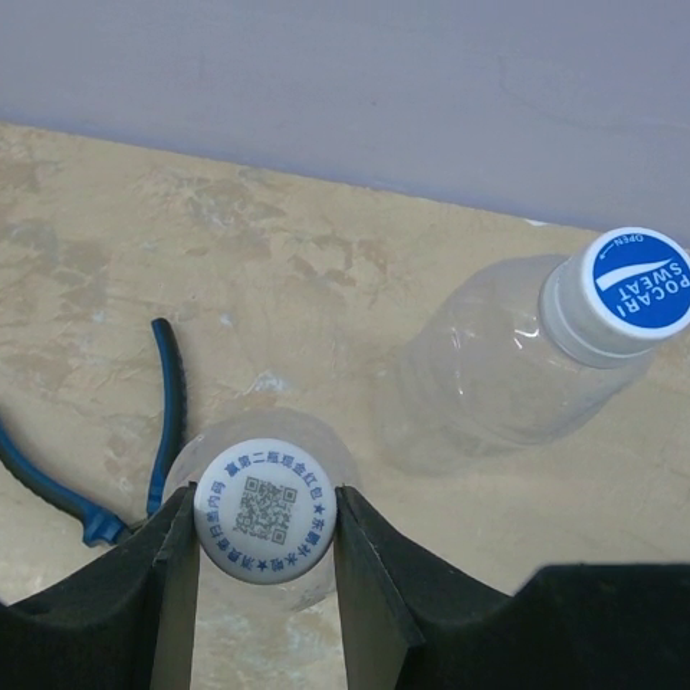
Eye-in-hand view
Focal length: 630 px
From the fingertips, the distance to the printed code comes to one inch.
